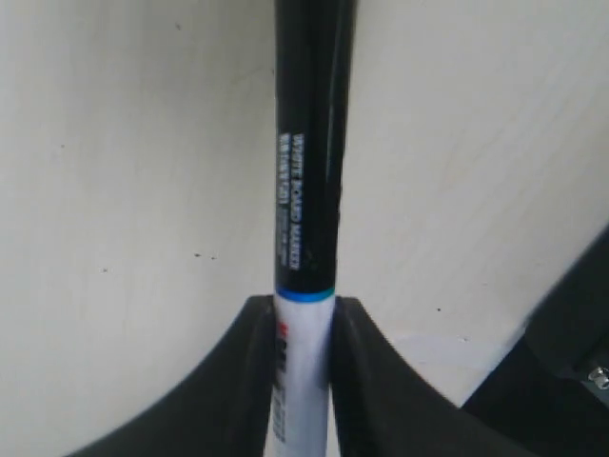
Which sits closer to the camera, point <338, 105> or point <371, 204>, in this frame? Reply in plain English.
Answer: It's point <338, 105>.
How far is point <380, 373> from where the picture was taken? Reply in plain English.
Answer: Estimated at 0.081 meters.
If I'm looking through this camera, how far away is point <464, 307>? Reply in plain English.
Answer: 0.209 meters from the camera.
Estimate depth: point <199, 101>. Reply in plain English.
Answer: It's about 0.145 meters away.
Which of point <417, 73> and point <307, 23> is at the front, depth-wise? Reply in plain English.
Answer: Point <307, 23> sits closer.
